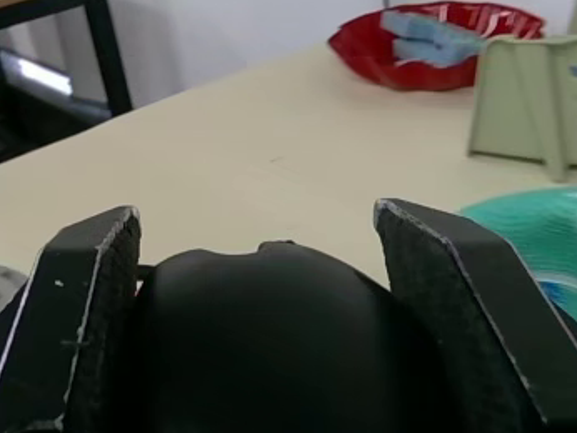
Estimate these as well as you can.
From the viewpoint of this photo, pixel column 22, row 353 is 6 cm away.
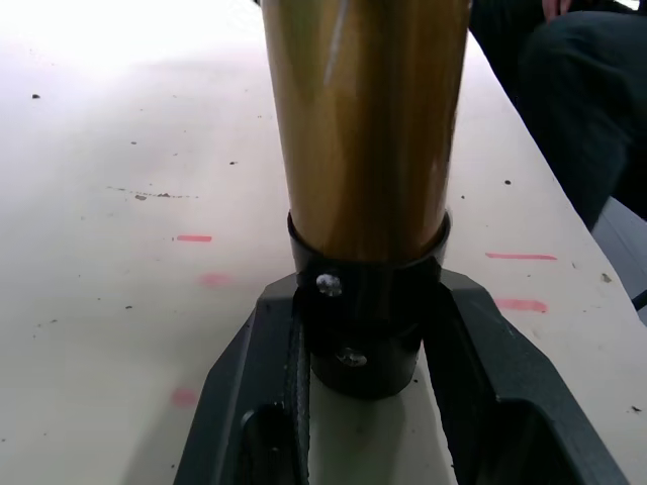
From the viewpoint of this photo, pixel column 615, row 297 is 11 cm away.
